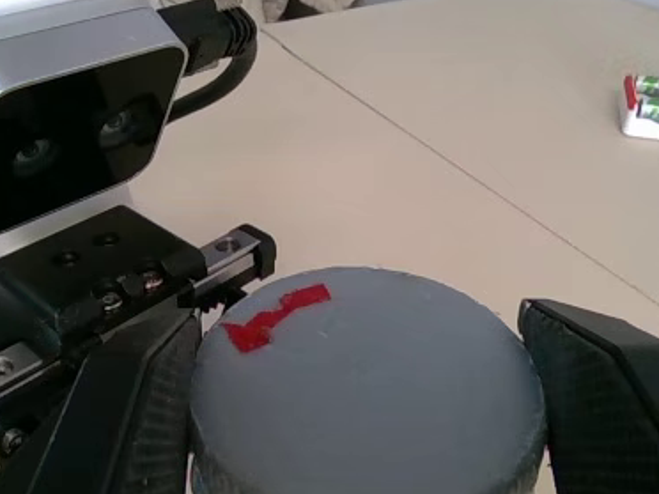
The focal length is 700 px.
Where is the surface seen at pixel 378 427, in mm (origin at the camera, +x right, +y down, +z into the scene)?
(6, 23, 87)

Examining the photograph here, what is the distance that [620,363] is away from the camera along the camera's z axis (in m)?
0.076

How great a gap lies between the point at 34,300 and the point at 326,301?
0.223ft

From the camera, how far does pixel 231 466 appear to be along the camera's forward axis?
0.271 feet

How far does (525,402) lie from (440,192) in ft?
1.188

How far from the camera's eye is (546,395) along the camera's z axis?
3.75 inches

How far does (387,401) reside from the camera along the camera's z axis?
0.296 ft

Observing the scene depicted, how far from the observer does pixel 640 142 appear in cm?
50.3

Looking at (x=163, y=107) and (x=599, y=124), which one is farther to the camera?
(x=599, y=124)

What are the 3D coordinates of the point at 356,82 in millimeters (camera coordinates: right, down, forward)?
(21, -135, 581)

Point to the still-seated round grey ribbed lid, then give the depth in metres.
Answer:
[362,409], 0.089 metres

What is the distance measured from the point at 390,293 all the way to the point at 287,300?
0.62 inches

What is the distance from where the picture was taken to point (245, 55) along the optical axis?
18.1 centimetres

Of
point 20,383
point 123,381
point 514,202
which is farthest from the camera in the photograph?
point 514,202

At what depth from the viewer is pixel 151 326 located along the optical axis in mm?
88

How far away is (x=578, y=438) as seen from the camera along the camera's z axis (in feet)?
0.278

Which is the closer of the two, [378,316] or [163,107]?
[378,316]

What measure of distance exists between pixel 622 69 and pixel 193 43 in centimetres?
54.5
